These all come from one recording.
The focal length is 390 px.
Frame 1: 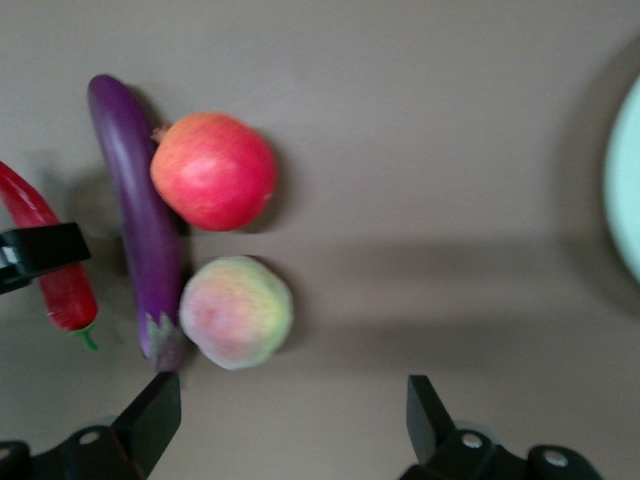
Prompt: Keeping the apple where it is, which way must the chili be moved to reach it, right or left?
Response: Right

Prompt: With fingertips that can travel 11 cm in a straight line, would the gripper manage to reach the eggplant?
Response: No

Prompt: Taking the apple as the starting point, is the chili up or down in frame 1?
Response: Down

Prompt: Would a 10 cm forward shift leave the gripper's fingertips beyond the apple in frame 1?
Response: Yes

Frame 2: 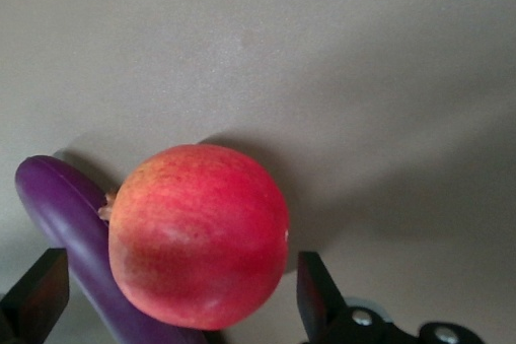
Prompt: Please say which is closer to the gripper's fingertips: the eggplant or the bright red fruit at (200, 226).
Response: The bright red fruit

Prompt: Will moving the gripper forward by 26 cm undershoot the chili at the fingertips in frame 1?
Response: No

